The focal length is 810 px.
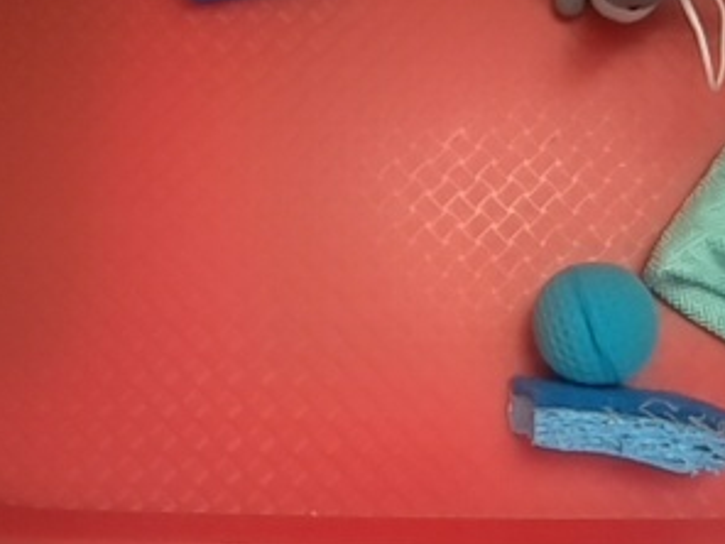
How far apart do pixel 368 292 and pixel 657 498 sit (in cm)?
12.3

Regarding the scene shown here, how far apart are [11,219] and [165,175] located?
0.06m

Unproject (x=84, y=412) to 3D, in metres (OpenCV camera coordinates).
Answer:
(-0.096, 0.049, 0.286)

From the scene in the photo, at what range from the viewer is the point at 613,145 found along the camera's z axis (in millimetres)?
287

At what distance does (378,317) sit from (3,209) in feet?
0.46

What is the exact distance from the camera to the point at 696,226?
0.862 ft

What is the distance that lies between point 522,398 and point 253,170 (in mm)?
125

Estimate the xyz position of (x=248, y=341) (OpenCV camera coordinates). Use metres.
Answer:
(-0.040, 0.024, 0.285)

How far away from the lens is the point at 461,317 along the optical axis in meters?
0.28

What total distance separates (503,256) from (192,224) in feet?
0.36

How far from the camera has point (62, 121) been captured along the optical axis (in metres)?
0.30

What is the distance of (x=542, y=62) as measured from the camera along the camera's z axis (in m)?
0.29

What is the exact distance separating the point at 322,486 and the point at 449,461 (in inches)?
1.74

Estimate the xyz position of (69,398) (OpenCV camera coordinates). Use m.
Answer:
(-0.102, 0.044, 0.288)

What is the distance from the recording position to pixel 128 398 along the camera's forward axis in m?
0.28

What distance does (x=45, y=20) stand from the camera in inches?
12.29

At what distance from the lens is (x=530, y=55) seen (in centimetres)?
29.6

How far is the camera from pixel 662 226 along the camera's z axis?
0.918 feet
